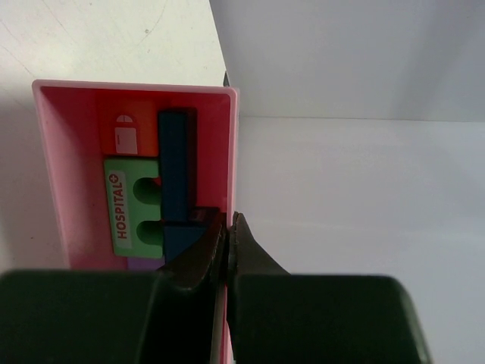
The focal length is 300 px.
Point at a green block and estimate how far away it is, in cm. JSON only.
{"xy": [133, 192], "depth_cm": 14.7}
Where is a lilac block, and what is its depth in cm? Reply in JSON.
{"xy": [135, 263], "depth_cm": 17.0}
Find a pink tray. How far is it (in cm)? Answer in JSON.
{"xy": [66, 102], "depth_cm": 11.8}
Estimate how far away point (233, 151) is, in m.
0.121
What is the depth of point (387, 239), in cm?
52.5
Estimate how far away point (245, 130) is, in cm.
66.3
